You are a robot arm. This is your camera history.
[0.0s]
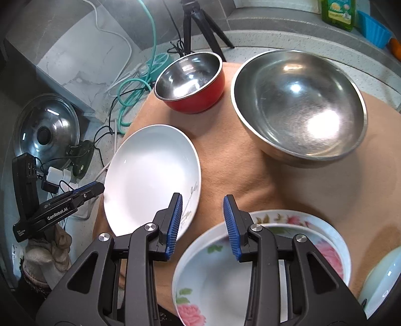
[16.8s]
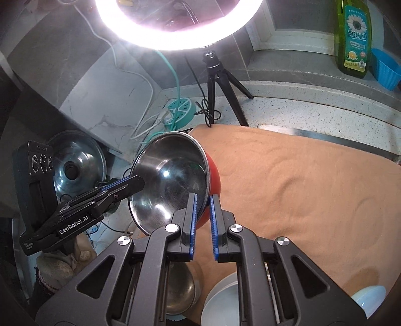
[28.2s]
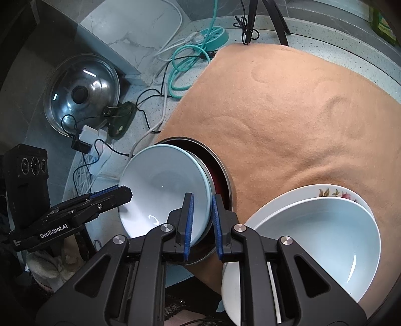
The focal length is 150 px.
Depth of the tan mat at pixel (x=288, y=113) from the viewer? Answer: Around 7.3 inches.
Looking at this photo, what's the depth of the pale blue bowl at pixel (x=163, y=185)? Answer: The depth is 6.5 inches.
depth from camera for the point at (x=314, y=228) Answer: 4.8 inches, roughly.
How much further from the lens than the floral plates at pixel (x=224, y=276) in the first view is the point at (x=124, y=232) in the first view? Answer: 2.5 inches, approximately.
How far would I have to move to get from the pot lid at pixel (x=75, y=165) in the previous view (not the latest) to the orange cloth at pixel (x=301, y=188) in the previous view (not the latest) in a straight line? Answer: ~25.9 inches
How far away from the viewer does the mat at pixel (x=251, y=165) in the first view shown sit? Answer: Roughly 6.9 inches.
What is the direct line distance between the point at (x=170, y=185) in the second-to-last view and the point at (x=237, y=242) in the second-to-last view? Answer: Estimated: 4.9 inches.
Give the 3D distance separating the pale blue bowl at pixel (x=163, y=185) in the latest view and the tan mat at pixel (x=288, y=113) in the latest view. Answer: Close to 7.5 inches.
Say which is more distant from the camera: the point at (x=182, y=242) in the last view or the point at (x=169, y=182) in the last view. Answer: The farther one is the point at (x=169, y=182) in the last view.
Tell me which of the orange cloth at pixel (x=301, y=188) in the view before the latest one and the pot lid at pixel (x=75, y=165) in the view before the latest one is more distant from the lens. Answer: The pot lid sits farther back.
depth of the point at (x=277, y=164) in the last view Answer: Looks like 7.0 inches.
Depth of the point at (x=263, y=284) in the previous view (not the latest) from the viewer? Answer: It's about 1.6 inches away.
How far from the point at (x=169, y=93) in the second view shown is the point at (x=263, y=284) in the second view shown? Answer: About 23.8 inches, straight-line.
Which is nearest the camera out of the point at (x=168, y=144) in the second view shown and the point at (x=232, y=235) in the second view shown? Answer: Looks like the point at (x=232, y=235) in the second view shown.
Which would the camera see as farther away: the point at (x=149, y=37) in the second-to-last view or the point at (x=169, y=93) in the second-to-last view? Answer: The point at (x=169, y=93) in the second-to-last view is farther.
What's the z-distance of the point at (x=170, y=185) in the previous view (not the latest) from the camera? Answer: The depth is 7.1 inches.
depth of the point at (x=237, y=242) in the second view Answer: Roughly 2.8 inches from the viewpoint.
